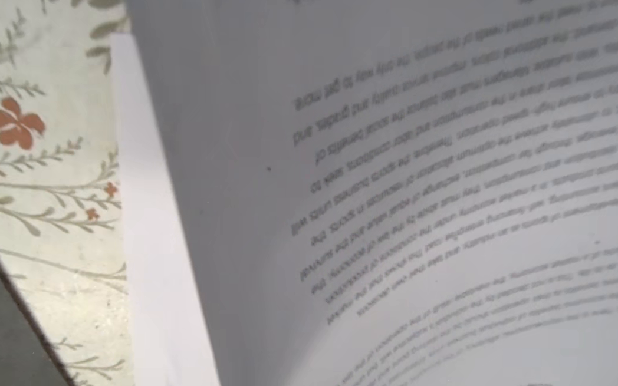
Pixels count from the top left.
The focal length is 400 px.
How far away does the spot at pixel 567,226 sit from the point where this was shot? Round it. around 6 inches
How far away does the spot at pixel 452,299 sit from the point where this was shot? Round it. around 6 inches
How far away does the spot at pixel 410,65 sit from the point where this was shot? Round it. around 5 inches
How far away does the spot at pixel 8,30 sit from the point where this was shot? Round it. around 4 inches
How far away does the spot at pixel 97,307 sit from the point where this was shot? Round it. around 5 inches
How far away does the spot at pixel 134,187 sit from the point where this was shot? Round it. around 5 inches
